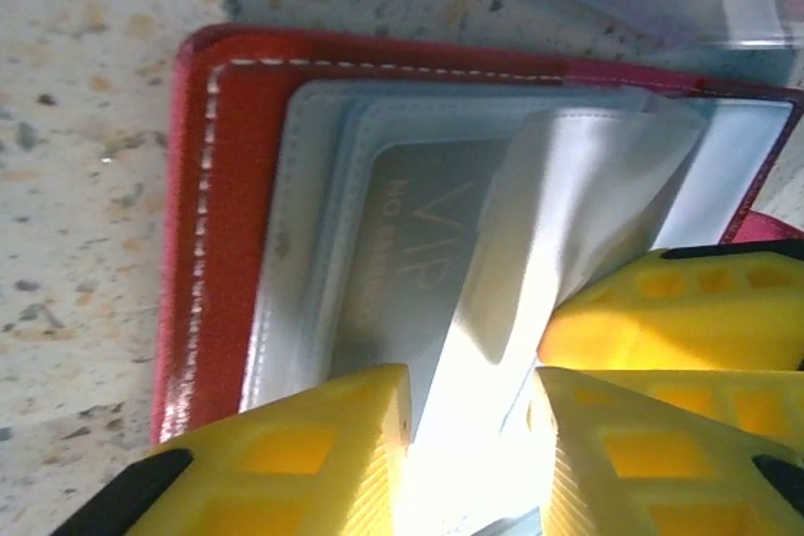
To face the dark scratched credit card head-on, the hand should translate 0.6 cm left and 3.7 cm up.
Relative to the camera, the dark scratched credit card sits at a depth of 7.8 cm.
